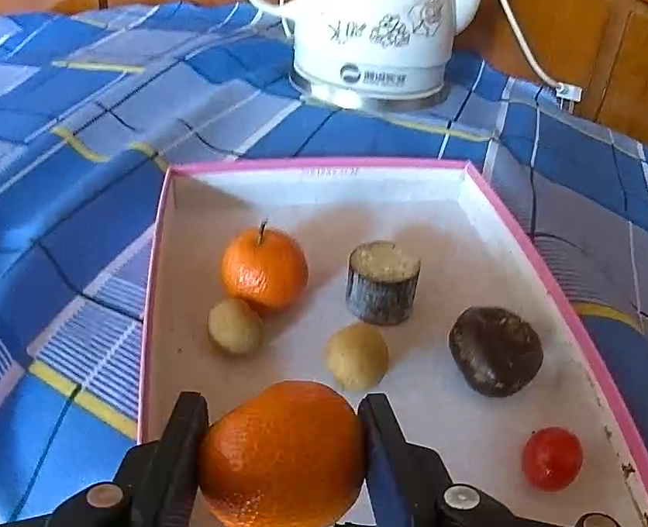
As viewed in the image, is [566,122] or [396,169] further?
[566,122]

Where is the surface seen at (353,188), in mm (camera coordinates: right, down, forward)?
(18, -46, 289)

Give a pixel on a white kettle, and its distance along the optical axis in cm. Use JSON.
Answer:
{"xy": [373, 3], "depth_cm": 34.8}

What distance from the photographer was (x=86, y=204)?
0.246 m

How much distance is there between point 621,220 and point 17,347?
1.377ft

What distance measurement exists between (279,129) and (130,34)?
35.9cm

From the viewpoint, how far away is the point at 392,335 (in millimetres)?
221

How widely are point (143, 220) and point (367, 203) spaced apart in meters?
0.137

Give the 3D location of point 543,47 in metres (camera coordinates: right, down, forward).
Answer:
(0.270, -0.260, 0.489)

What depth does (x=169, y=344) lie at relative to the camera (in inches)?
8.01

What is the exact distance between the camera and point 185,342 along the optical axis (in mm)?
206

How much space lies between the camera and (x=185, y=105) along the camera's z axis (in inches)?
14.87

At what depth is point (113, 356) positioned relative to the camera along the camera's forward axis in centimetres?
19.6

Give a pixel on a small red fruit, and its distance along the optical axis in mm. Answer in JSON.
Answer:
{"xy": [551, 459], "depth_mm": 157}

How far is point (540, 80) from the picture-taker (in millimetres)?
512

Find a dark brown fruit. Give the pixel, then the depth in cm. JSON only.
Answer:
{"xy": [496, 350], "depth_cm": 19.0}

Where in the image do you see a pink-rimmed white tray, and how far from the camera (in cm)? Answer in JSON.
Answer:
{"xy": [491, 256], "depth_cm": 26.8}

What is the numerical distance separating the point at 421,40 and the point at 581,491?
351 millimetres

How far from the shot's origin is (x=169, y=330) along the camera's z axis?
0.209 m

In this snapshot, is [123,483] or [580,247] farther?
[580,247]

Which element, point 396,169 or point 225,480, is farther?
point 396,169
